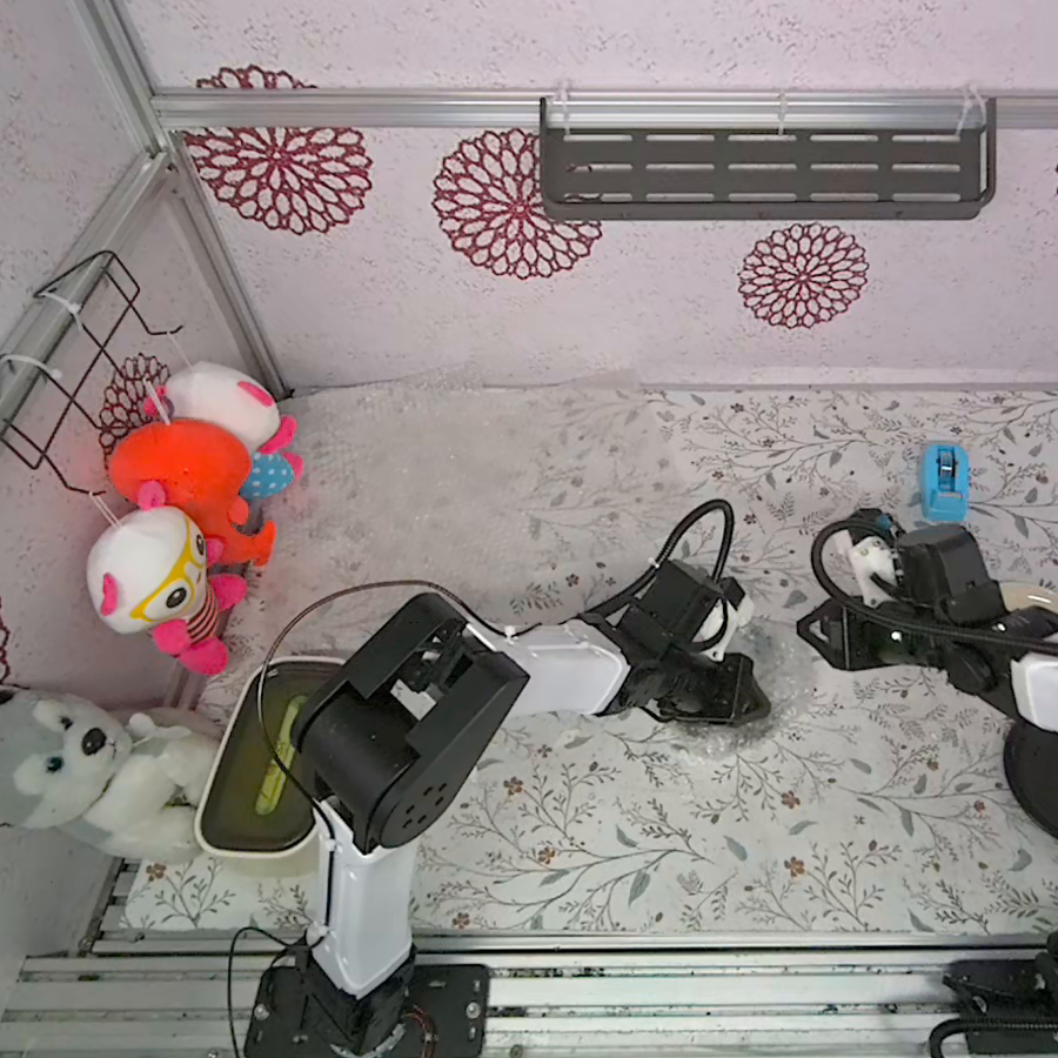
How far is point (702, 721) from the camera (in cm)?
84.4
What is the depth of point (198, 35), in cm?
90.0
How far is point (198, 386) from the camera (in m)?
0.960
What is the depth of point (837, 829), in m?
0.861
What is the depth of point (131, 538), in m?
0.827
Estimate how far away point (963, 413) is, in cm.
122.2
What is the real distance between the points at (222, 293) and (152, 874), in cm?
68.2
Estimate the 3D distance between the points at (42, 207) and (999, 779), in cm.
107.9
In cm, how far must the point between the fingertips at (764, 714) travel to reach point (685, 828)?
14.2
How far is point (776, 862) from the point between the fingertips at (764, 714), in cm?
14.5
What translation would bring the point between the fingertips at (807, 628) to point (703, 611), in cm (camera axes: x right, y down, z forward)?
-11.1, -3.2, -9.7
